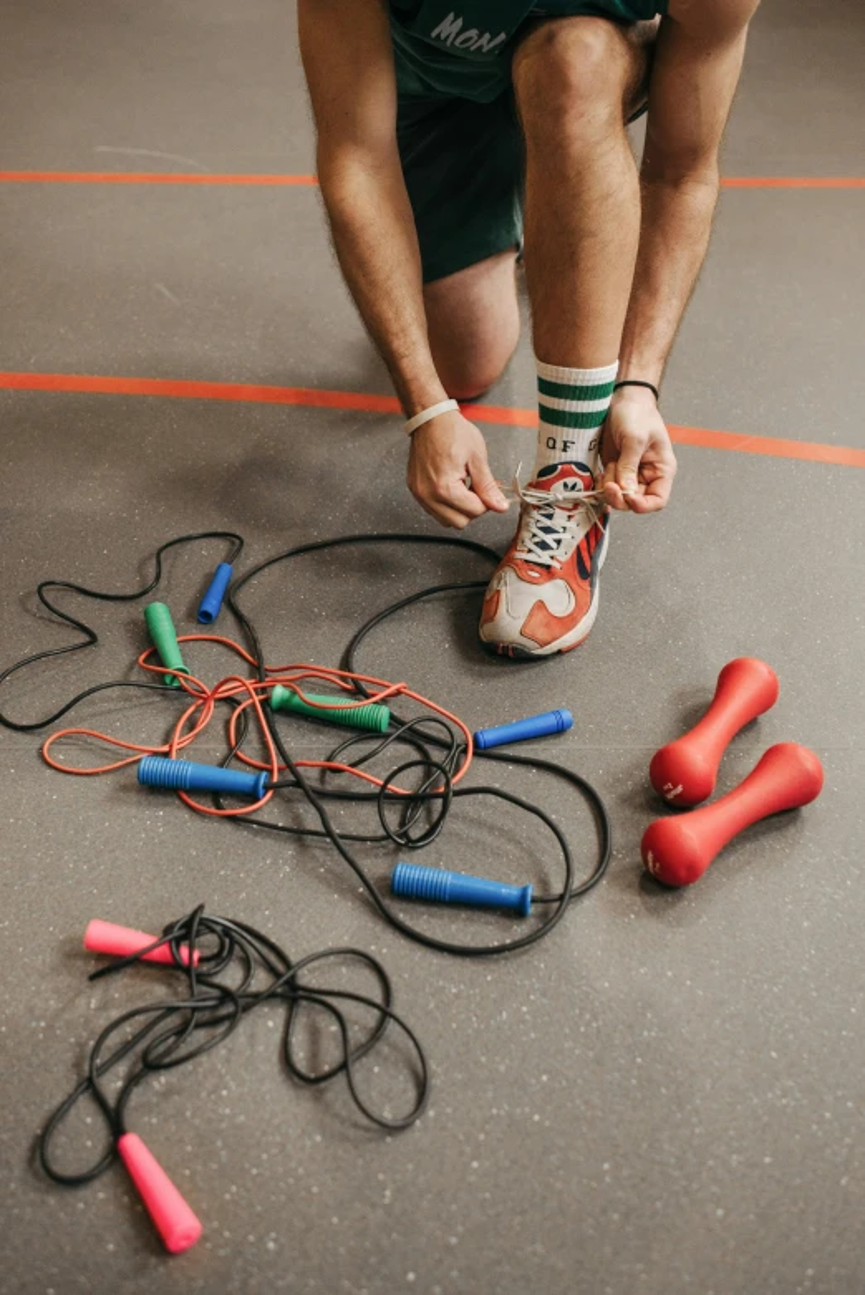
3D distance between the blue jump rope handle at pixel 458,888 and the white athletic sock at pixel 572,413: 0.6 m.
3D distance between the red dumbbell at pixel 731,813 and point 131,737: 0.6 m.
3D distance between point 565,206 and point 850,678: 0.6 m.
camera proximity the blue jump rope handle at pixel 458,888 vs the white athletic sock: The blue jump rope handle.
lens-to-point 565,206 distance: 1.6 m.
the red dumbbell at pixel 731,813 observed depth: 1.5 m.
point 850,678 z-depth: 1.7 m.
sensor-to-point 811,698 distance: 1.7 m.
